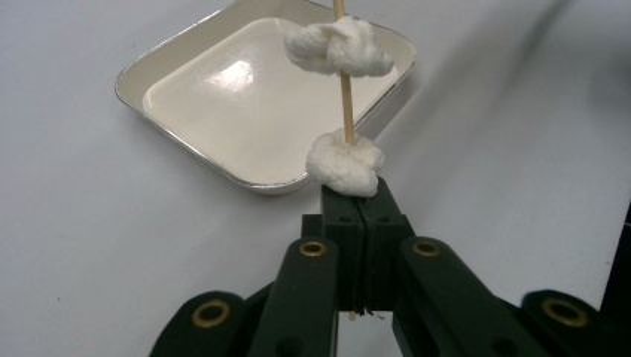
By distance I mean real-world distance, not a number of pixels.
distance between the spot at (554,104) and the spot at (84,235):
28 cm
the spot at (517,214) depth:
16 cm
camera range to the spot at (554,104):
20 cm
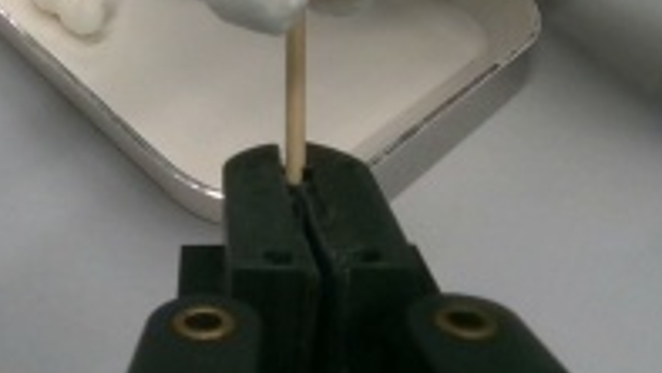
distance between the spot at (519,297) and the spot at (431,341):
13 cm
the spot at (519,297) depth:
19 cm
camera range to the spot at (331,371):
8 cm
